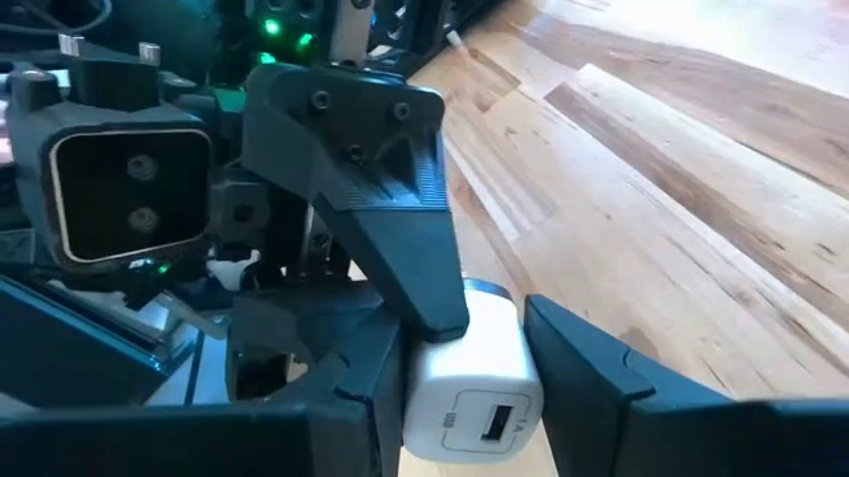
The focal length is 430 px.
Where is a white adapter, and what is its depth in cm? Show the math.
Location: (474, 378)
Edges: (410, 366), (538, 380)
Size in pixels = √((538 - 410)² + (380 - 366)²) = 129 px
True size ≈ 2.6 cm
Depth = focal length · true size / size in pixels = 430 · 2.6 / 129 = 8.7 cm
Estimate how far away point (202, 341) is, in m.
2.329
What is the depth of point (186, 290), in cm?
131.7
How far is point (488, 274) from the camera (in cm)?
27.8
